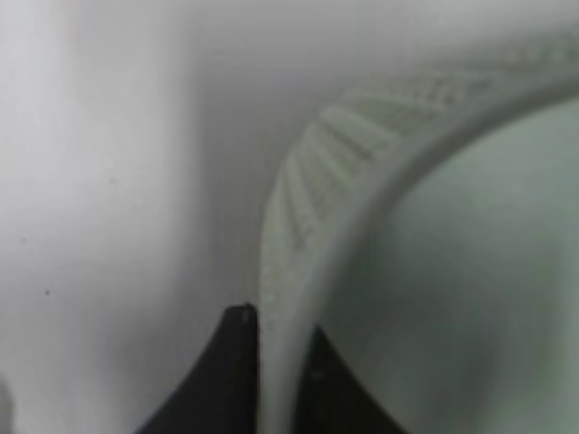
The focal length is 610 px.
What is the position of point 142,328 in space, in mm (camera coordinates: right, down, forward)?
(-38, 29, 156)

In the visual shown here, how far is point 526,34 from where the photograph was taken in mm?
151

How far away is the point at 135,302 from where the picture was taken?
0.154 metres

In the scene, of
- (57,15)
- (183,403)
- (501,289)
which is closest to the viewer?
(183,403)

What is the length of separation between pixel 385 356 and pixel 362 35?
78mm

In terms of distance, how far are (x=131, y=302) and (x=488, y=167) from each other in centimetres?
9.4

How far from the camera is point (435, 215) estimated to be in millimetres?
149

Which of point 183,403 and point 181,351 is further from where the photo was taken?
point 181,351

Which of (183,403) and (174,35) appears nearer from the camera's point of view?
(183,403)

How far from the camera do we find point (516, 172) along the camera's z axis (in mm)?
149

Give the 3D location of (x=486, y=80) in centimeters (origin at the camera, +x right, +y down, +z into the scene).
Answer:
(4.8, -3.4, 15.1)

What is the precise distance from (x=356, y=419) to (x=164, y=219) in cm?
8.3

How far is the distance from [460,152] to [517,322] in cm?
4.7

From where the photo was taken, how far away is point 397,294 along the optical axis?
152 millimetres

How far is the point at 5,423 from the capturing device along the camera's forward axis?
0.515ft

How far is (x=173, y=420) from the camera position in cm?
7.9

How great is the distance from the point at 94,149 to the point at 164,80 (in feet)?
0.077

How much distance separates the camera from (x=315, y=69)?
14.5cm

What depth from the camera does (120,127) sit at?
5.56 inches

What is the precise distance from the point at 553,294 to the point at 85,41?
129 mm

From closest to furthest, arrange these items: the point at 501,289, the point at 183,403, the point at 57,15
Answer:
the point at 183,403
the point at 57,15
the point at 501,289

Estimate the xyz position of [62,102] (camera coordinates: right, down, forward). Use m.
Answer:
(-0.052, -0.026, 0.137)
